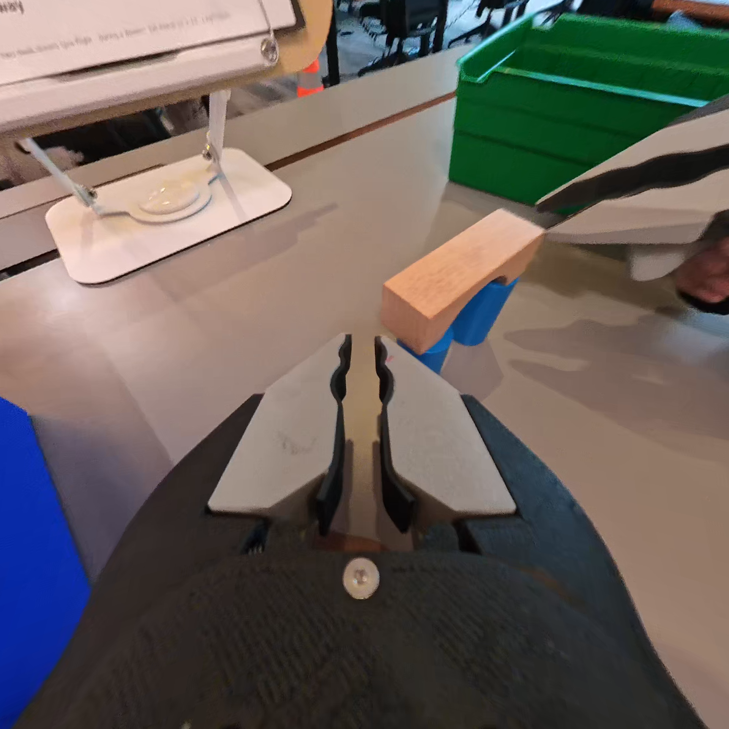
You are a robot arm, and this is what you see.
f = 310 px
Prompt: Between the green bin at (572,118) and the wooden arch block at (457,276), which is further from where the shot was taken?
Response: Measured from the camera, the farther of the wooden arch block at (457,276) and the green bin at (572,118) is the green bin.

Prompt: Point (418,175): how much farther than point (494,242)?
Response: Depth-wise, point (418,175) exceeds point (494,242) by 21cm.

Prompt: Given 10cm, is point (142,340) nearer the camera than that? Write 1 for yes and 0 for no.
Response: 0

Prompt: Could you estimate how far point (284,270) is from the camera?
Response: Looking through the camera, point (284,270) is about 28cm away.

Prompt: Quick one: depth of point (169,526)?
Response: Point (169,526) appears at a camera distance of 6cm.

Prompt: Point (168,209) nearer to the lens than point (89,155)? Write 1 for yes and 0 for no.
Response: 1

